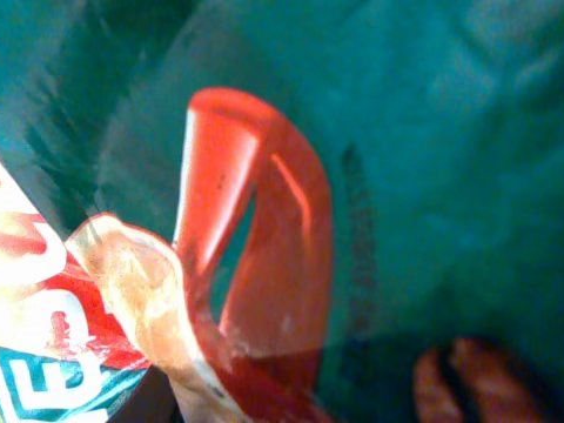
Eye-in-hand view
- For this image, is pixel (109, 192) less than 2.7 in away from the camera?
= No.
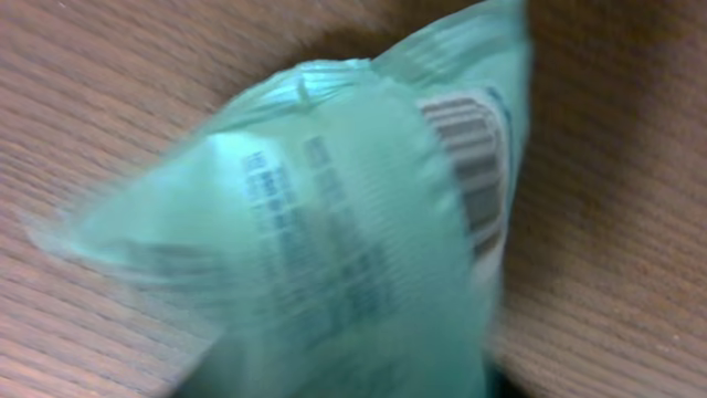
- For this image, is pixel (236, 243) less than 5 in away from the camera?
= Yes.
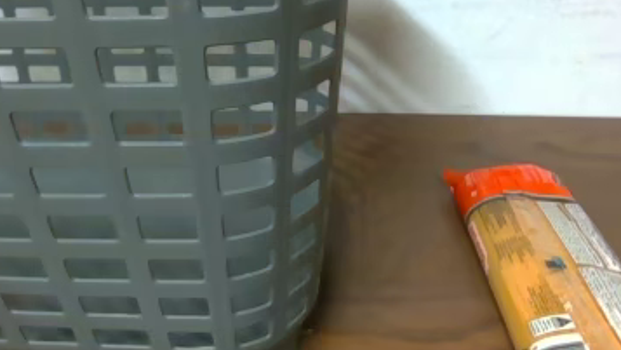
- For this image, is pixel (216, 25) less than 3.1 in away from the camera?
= No.
